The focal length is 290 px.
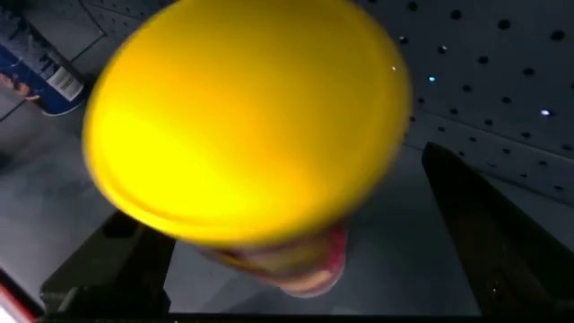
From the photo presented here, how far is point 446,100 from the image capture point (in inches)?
8.67

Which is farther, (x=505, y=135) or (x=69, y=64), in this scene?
(x=69, y=64)

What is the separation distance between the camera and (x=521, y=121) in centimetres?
20.2

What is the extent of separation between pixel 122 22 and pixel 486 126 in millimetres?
420

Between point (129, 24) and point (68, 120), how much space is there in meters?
0.14

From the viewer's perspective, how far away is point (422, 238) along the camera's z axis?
0.23 m

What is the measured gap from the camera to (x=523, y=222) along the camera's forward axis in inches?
3.07

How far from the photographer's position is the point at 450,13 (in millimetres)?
173

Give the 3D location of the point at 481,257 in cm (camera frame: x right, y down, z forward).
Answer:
(5.6, 2.8, 8.5)

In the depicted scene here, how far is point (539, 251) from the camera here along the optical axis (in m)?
0.07

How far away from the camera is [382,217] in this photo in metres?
0.24

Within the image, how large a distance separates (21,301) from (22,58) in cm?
22.9

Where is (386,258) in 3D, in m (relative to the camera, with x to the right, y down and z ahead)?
(0.077, 0.075, 0.228)

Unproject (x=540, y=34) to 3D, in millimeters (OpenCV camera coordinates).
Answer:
(136, -68, 158)

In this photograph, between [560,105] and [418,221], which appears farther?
[418,221]

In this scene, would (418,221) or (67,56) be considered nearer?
(418,221)

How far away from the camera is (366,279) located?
0.730 ft

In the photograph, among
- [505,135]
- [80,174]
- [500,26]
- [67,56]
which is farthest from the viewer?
[67,56]

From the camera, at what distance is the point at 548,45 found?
0.524 ft

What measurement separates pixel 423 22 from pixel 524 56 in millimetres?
60

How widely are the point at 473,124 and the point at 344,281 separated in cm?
15.5

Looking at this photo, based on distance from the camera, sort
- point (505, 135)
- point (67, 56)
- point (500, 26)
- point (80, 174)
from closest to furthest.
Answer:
point (500, 26)
point (505, 135)
point (80, 174)
point (67, 56)

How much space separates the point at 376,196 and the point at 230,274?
13.8 centimetres
